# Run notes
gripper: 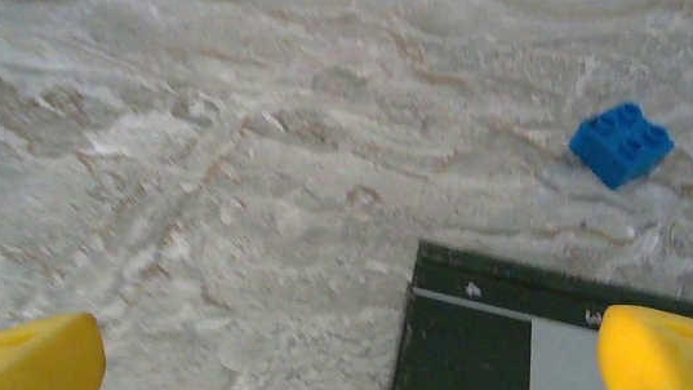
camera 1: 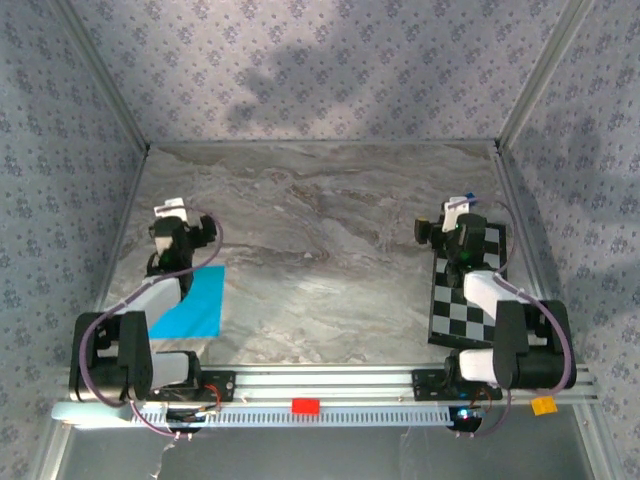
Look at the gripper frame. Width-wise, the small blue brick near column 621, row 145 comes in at 3.8 cm.
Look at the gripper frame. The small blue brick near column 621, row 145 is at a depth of 23.7 cm.
